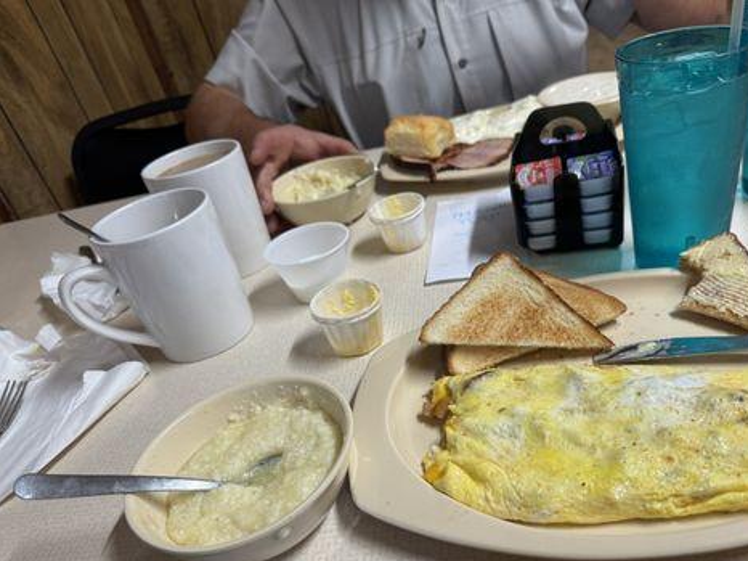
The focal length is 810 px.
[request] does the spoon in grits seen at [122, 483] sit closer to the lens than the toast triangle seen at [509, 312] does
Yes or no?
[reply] Yes
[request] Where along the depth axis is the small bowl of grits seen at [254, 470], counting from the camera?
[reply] ~16.7 inches
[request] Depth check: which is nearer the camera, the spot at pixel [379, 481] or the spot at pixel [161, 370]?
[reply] The spot at pixel [379, 481]
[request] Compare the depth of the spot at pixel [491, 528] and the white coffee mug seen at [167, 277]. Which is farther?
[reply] The white coffee mug seen at [167, 277]
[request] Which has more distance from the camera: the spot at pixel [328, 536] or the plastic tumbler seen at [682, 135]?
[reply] The plastic tumbler seen at [682, 135]
